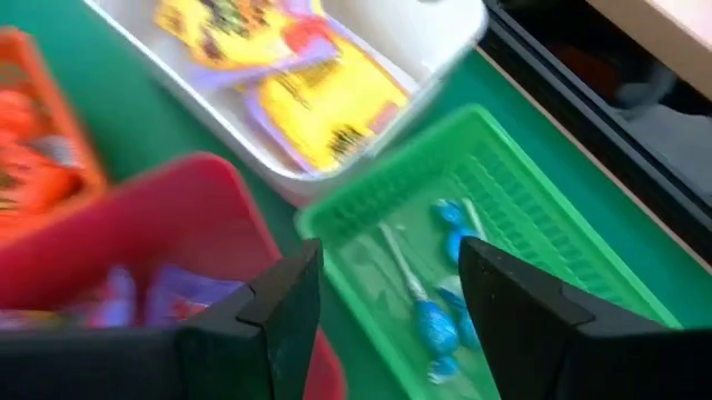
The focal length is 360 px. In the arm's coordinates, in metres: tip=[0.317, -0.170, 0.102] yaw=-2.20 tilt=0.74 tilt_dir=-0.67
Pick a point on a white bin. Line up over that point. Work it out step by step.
White bin: at (445, 35)
Going straight down, the gripper lands at: (367, 298)
Offset right in the image ≈ 0.040 m
Offset up in the image ≈ 0.133 m
Image right, in the arm's axes = (cos(yaw), sin(yaw)) = (cos(-2.20), sin(-2.20)) = (-0.589, -0.808)
Image up, in the arm's axes = (-sin(yaw), cos(yaw)) = (0.808, -0.589)
Move = offset right × image right + offset up × image up = 0.040 × (-0.589, -0.808) + 0.133 × (0.808, -0.589) = (0.084, -0.111) m
New position = tip + move = (0.317, -0.170) + (0.084, -0.111) = (0.401, -0.281) m
Distance to move = √(0.084² + (-0.111)²) = 0.139 m
Lined up before the move (within 0.02 m)? 0.139 ≥ 0.02, so no
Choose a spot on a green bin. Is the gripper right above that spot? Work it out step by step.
Green bin: at (523, 211)
Going straight down, the gripper lands at: (367, 298)
Offset right in the image ≈ 0.081 m
Offset up in the image ≈ 0.042 m
Image right, in the arm's axes = (cos(yaw), sin(yaw)) = (cos(-2.20), sin(-2.20)) = (-0.589, -0.808)
Image up, in the arm's axes = (-sin(yaw), cos(yaw)) = (0.808, -0.589)
Move = offset right × image right + offset up × image up = 0.081 × (-0.589, -0.808) + 0.042 × (0.808, -0.589) = (-0.014, -0.090) m
New position = tip + move = (0.317, -0.170) + (-0.014, -0.090) = (0.303, -0.260) m
Distance to move = √((-0.014)² + (-0.090)²) = 0.091 m
Lined up (within 0.02 m)? 0.091 ≥ 0.02, so no
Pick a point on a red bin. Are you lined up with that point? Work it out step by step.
Red bin: at (168, 223)
Going straight down, the gripper lands at: (367, 298)
Offset right in the image ≈ -0.107 m
Offset up in the image ≈ 0.035 m
Image right, in the arm's axes = (cos(yaw), sin(yaw)) = (cos(-2.20), sin(-2.20)) = (-0.589, -0.808)
Image up, in the arm's axes = (-sin(yaw), cos(yaw)) = (0.808, -0.589)
Move = offset right × image right + offset up × image up = -0.107 × (-0.589, -0.808) + 0.035 × (0.808, -0.589) = (0.091, 0.066) m
New position = tip + move = (0.317, -0.170) + (0.091, 0.066) = (0.408, -0.104) m
Distance to move = √(0.091² + 0.066²) = 0.112 m
Lined up (within 0.02 m)? 0.112 ≥ 0.02, so no
